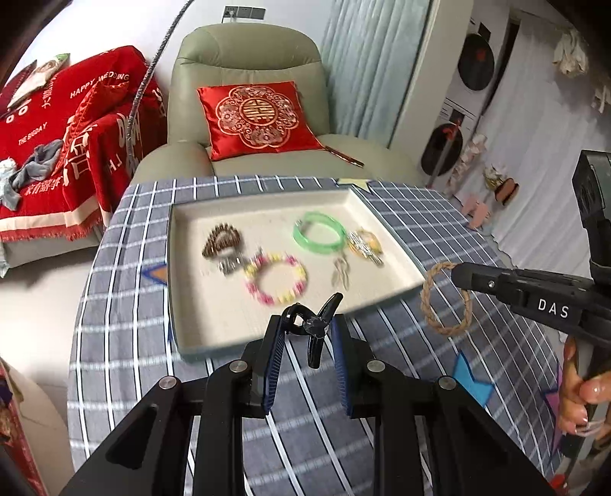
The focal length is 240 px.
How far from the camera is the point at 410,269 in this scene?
0.984 feet

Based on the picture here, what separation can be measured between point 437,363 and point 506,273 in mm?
157

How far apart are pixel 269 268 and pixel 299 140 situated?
27.00 inches

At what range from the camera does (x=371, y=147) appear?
87.2 centimetres

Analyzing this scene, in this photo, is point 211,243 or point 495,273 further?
point 211,243

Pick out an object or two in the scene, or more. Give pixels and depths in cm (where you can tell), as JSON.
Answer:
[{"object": "braided rope bracelet", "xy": [445, 300]}, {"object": "pink-and-yellow bead bracelet", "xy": [276, 279]}, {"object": "tray", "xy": [183, 275], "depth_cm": 24.3}, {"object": "checked tabletop", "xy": [126, 305], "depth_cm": 20.3}, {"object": "black hair clip", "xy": [314, 327], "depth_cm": 11.7}]

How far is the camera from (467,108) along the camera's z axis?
1248 millimetres

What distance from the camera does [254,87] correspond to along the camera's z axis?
73.2cm

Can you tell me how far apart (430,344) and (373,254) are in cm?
14.7

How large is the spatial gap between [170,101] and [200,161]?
485 mm

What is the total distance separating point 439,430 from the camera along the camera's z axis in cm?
4.9

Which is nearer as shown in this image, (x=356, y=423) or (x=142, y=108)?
(x=356, y=423)

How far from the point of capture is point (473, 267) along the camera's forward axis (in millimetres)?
147

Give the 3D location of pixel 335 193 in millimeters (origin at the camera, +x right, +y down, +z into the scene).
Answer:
(45, -113, 383)

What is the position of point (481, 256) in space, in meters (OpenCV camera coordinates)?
(0.368, -0.009, 0.404)

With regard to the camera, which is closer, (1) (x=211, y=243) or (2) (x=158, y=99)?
(1) (x=211, y=243)

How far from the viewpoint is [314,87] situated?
924 mm

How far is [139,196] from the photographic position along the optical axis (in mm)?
327
